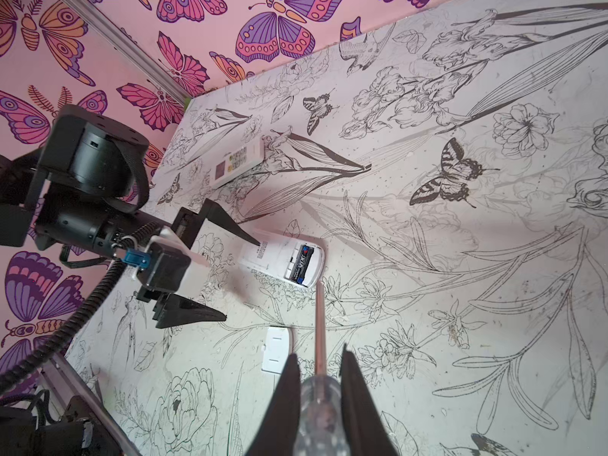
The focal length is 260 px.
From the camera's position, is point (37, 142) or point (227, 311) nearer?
point (227, 311)

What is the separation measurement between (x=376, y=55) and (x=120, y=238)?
44.4cm

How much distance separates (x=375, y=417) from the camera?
61mm

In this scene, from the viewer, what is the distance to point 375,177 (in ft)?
1.102

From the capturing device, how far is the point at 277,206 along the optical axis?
419mm

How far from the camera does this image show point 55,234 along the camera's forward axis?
0.265 metres

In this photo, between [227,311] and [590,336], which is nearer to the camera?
[590,336]

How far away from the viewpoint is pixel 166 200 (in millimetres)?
642

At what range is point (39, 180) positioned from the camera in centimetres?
23.5

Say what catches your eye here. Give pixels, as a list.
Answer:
- screwdriver [320,312]

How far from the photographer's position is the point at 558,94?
0.815 feet

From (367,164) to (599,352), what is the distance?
273 millimetres

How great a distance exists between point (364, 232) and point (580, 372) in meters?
0.208

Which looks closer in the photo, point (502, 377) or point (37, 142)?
point (502, 377)

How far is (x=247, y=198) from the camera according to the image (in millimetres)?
470

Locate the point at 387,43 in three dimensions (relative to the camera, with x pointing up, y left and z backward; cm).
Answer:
(29.0, -14.2, -41.7)

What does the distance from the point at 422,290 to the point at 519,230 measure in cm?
10.2

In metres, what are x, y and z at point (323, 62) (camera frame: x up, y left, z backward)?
(0.307, -0.039, -0.499)
